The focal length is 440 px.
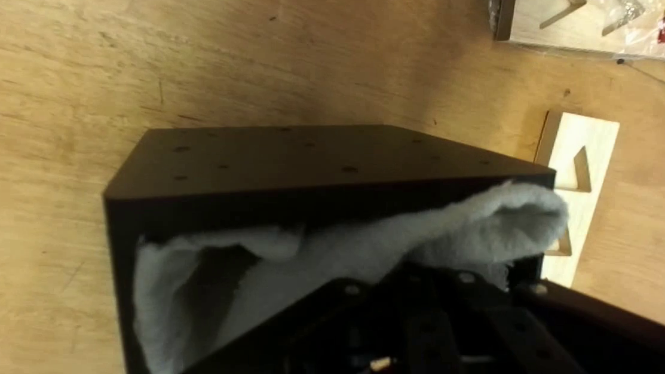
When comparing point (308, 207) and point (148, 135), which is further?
point (148, 135)

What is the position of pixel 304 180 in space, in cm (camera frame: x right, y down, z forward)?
(-0.8, -0.2, 12.4)

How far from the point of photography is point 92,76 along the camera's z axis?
8.37 inches

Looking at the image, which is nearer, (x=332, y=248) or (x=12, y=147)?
(x=332, y=248)

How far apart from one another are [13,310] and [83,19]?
0.15 meters

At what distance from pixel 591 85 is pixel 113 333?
342 mm

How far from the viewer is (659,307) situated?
0.39 m

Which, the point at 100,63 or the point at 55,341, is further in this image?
the point at 55,341

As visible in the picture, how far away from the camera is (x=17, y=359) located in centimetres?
23.2

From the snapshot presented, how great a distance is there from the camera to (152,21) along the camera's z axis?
0.21 meters

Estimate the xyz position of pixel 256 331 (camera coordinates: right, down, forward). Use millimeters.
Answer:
(-18, 34, 101)

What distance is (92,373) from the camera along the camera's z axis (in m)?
0.25

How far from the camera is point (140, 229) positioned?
0.11 meters

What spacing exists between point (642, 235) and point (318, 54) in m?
0.31

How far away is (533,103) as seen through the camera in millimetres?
292

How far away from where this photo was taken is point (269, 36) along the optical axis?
9.15 inches

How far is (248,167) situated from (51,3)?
0.458 ft
